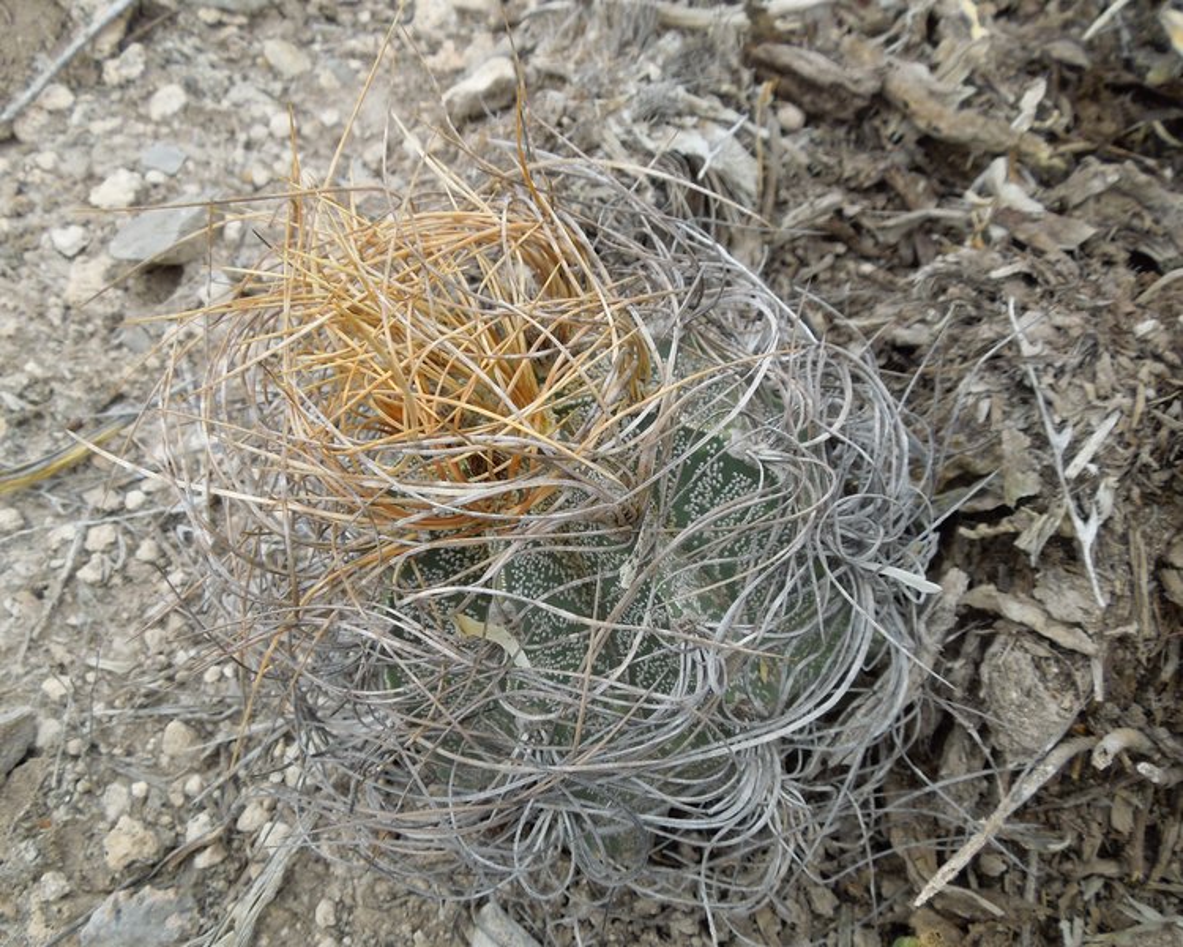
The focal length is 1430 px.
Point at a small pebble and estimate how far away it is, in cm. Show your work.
Position in the image: (483, 90)
Edge pixels: (448, 114), (516, 70)
Apparent span = √((516 − 448)² + (114 − 70)²) = 81 px
Real span ≈ 2.2 cm
Depth = focal length × real span ÷ apparent span = 1430 × 2.2 ÷ 81 = 38.8 cm
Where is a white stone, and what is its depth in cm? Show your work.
Position in the image: (142, 919)
Edge pixels: (79, 932), (196, 913)
Apparent span = √((196 − 79)² + (932 − 913)²) = 119 px
Real span ≈ 2.5 cm
Depth = focal length × real span ÷ apparent span = 1430 × 2.5 ÷ 119 = 30.0 cm
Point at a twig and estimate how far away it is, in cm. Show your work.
Position in the image: (1060, 471)
Edge pixels: (1010, 300), (1104, 603)
Apparent span = √((1104 − 1010)² + (603 − 300)²) = 317 px
Real span ≈ 6.8 cm
Depth = focal length × real span ÷ apparent span = 1430 × 6.8 ÷ 317 = 30.7 cm
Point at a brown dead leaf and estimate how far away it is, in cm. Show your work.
Position in the image: (956, 120)
Edge pixels: (884, 79), (1054, 166)
Apparent span = √((1054 − 884)² + (166 − 79)²) = 191 px
Real span ≈ 4.8 cm
Depth = focal length × real span ÷ apparent span = 1430 × 4.8 ÷ 191 = 35.9 cm
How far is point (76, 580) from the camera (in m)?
0.337
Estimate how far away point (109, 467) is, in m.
0.354
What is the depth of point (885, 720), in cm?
30.5
